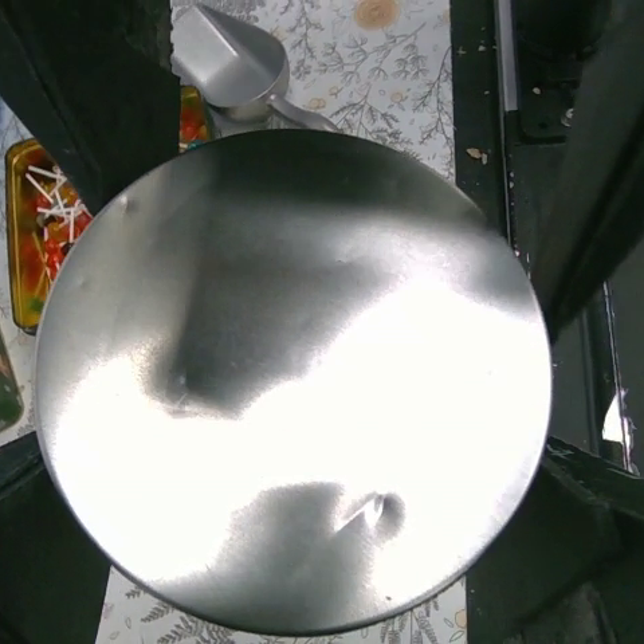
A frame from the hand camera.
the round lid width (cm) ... 7.8
